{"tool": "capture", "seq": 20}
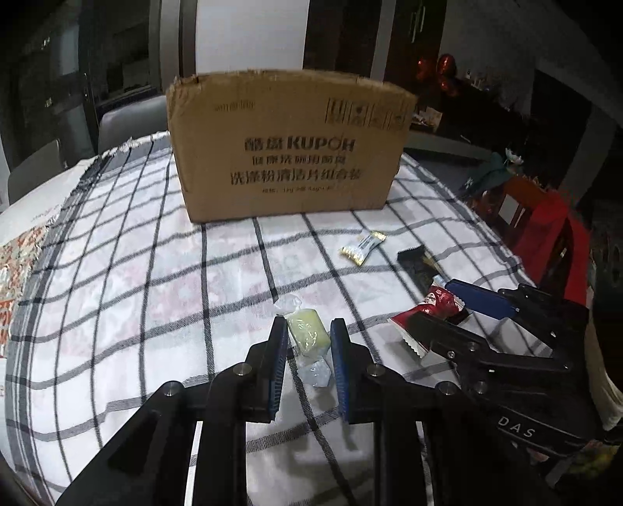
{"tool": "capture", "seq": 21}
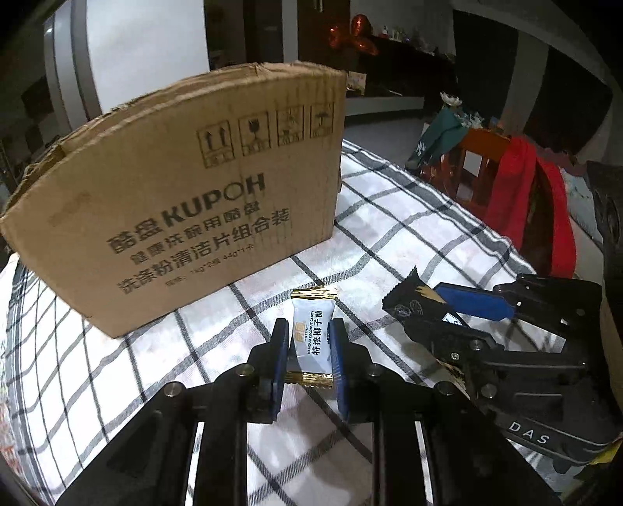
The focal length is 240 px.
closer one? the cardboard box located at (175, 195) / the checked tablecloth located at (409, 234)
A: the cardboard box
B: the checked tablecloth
A
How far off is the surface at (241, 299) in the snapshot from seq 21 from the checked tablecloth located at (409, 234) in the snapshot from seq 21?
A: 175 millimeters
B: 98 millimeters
A
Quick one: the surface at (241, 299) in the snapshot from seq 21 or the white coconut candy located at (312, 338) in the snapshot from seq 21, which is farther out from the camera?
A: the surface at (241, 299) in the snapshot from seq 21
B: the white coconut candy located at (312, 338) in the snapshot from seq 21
A
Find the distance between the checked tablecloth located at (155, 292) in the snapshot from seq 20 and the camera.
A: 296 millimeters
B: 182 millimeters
B
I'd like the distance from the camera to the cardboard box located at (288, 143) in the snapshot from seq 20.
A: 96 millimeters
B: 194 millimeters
B
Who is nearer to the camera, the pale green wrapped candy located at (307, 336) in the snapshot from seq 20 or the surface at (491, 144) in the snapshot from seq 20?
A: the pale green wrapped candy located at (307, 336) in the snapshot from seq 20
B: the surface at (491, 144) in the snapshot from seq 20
A
